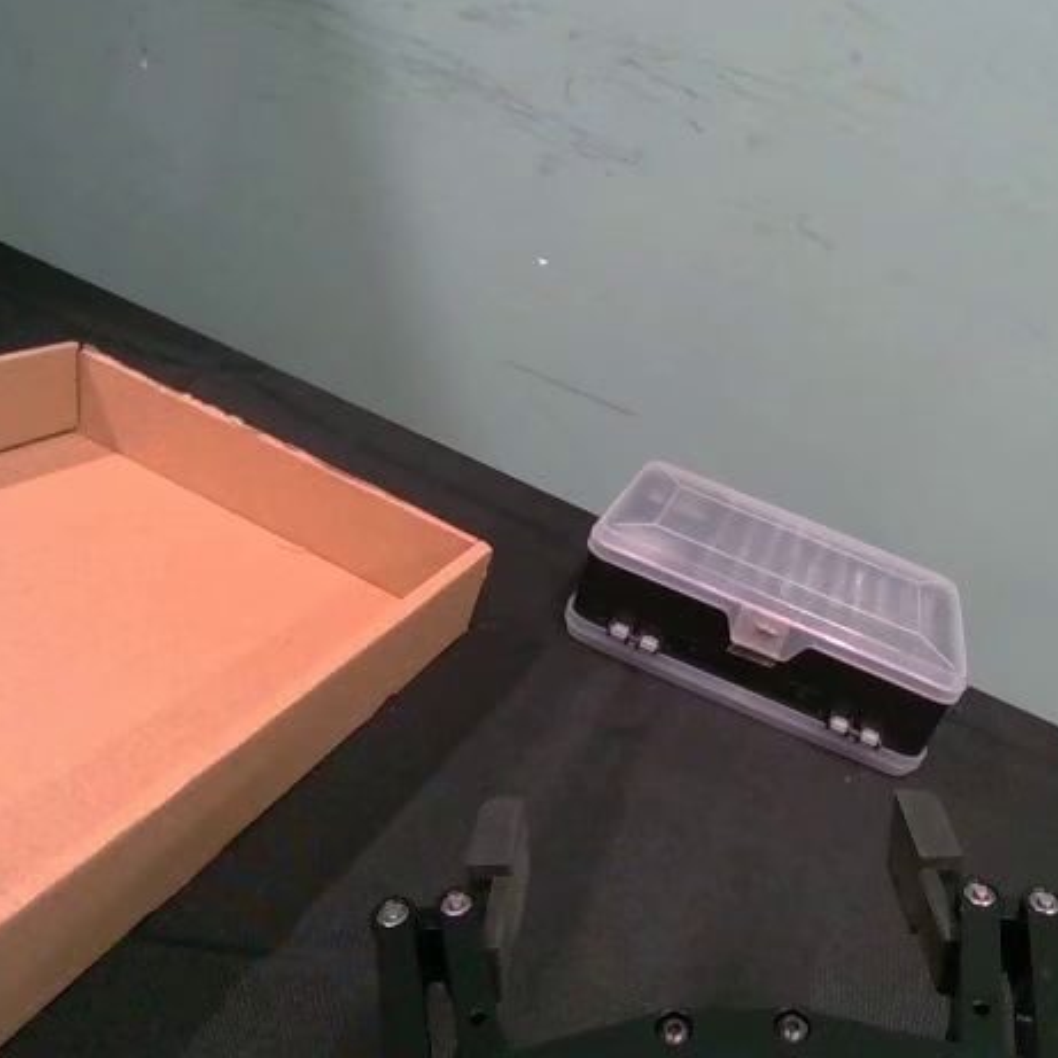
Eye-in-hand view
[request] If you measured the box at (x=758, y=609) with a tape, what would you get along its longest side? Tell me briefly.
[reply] Roughly 15.2cm at its longest.
